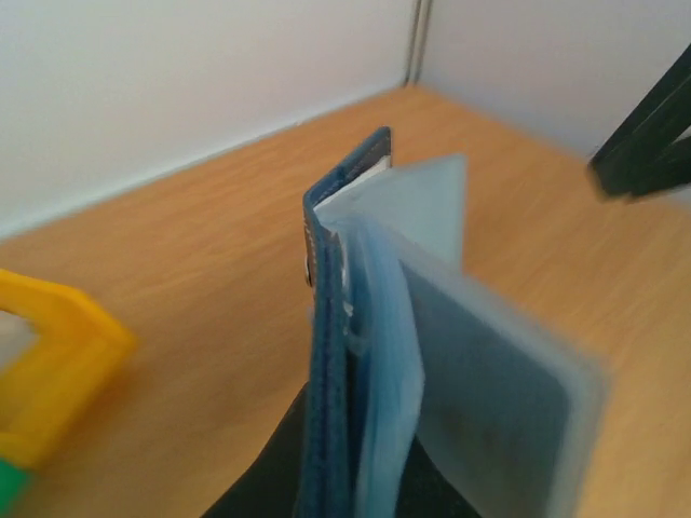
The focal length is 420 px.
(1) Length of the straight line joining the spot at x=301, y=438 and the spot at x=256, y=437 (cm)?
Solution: 31.0 cm
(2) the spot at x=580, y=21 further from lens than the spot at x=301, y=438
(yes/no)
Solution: yes
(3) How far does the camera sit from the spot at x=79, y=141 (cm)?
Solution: 52.4 cm
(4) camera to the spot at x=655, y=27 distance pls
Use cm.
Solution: 56.8 cm
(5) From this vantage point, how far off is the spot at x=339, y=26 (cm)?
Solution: 71.6 cm
